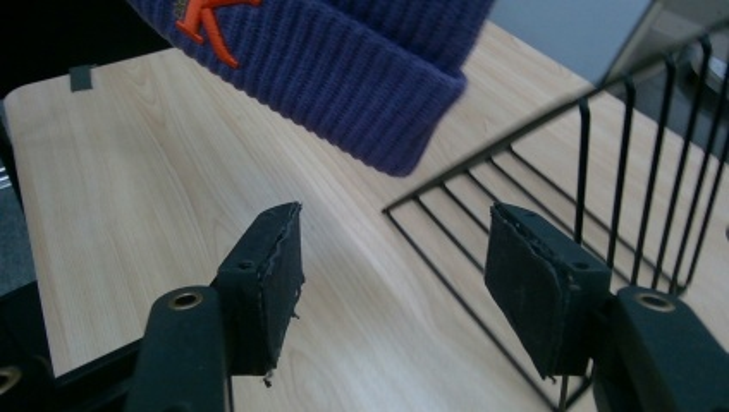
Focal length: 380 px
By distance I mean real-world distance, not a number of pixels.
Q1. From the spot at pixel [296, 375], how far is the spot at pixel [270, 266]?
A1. 19.3 centimeters

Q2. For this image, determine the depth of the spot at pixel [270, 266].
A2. 7.7 centimeters

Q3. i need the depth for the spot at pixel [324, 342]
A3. 25.5 centimeters

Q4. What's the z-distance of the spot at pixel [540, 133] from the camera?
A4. 40.3 centimeters

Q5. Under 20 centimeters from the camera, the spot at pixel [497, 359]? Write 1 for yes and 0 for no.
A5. 0

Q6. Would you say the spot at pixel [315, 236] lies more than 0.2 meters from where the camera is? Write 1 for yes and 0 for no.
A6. 1

